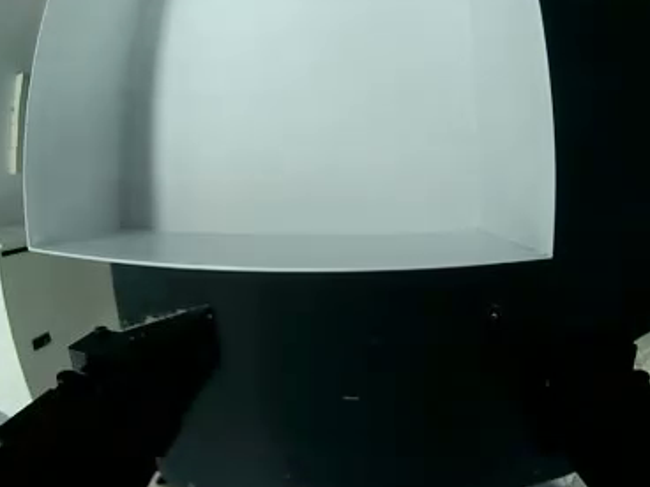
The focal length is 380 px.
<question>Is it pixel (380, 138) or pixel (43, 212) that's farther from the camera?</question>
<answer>My answer is pixel (380, 138).</answer>
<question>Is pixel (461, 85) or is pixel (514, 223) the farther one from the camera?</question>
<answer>Pixel (461, 85), by depth.</answer>
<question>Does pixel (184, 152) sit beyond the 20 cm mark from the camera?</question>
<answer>Yes</answer>
